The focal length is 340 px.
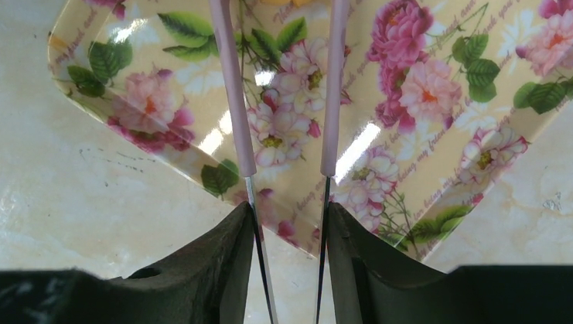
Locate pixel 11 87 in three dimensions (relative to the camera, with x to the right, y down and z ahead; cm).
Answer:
(-13.6, -3.7, 17.0)

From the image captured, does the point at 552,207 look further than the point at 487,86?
Yes

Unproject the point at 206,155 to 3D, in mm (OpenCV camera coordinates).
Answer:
(-41, -3, 177)

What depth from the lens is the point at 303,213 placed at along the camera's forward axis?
0.611 feet

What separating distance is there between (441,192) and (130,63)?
0.176 meters

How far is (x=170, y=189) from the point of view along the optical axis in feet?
0.607

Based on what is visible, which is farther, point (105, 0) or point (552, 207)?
point (552, 207)

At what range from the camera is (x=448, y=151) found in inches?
6.95

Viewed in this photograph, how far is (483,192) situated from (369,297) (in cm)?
13.9

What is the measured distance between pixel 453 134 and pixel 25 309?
0.602 feet

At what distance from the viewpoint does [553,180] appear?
0.609ft

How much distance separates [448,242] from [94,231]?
0.672ft

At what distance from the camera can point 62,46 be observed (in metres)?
0.152

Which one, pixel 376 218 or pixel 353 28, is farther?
pixel 376 218

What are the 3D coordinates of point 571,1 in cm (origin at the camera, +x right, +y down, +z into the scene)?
(14.0, -7.9, 15.6)

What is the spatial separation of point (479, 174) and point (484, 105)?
36 mm

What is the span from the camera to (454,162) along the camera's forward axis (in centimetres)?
17.8

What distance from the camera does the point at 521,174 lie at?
0.184 m

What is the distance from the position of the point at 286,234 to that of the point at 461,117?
111 millimetres

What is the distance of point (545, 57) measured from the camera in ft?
0.537

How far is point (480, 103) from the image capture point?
0.555 ft
